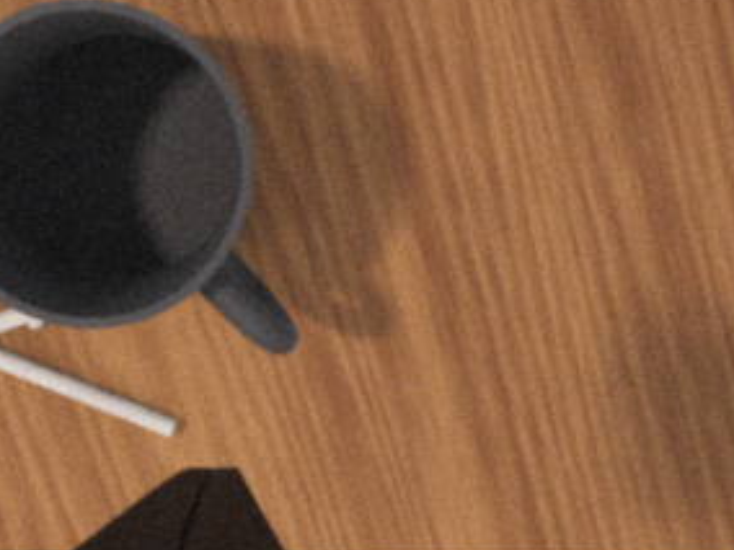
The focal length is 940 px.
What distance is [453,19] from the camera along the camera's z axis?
324 millimetres

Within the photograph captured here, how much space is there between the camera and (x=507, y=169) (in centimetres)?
33.5

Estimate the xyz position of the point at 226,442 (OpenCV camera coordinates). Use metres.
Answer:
(-0.051, 0.061, 0.339)

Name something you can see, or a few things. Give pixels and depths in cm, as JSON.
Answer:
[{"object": "mug", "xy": [96, 171], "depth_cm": 31.4}]

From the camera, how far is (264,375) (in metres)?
0.337

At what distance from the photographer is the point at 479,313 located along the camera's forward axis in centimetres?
34.3

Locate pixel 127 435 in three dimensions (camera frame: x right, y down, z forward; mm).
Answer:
(-86, 58, 334)

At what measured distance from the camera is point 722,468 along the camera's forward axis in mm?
364

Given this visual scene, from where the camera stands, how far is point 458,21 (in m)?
0.324

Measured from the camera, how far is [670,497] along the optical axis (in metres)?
0.363

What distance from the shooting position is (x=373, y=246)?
33.4cm
